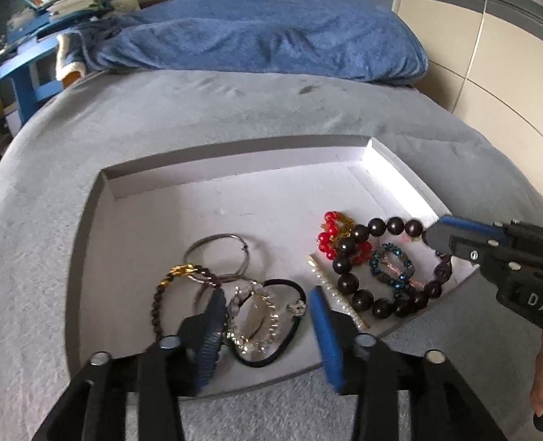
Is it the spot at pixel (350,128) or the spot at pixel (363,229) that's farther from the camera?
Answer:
the spot at pixel (350,128)
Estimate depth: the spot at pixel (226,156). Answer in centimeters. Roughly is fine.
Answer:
roughly 22 cm
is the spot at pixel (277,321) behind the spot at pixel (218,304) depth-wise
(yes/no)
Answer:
yes
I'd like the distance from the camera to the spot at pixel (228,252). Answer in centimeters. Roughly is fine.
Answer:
roughly 17 cm
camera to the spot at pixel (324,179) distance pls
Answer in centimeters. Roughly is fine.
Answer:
roughly 24 cm
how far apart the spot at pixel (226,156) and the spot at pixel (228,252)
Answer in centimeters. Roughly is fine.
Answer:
roughly 9 cm
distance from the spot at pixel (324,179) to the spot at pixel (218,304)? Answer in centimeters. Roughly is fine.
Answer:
roughly 18 cm
